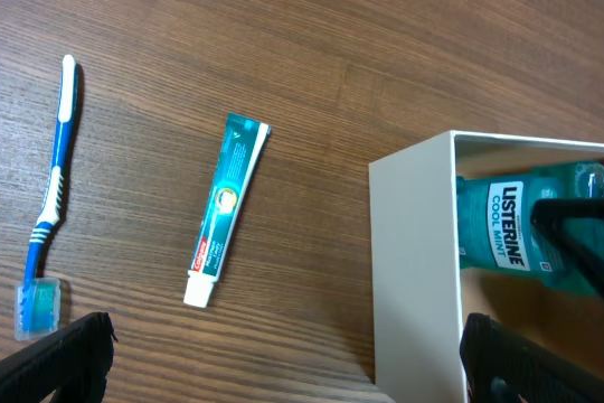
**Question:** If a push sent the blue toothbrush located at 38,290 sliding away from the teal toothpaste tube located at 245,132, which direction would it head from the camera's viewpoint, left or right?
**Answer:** left

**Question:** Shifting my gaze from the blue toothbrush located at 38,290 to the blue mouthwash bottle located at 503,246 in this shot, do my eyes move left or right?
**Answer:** right

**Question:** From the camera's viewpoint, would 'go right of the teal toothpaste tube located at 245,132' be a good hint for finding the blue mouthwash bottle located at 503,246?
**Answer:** yes

